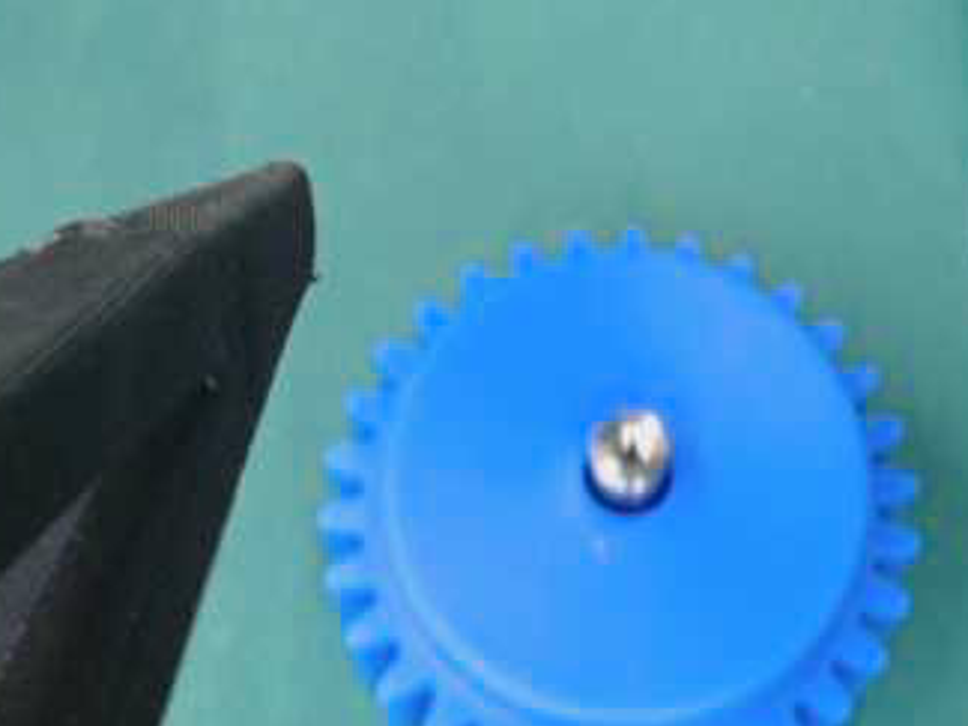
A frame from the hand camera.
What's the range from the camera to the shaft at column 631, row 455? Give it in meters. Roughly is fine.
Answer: Around 0.28 m.
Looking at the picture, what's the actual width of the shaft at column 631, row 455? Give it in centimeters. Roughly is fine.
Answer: My estimate is 1 cm.
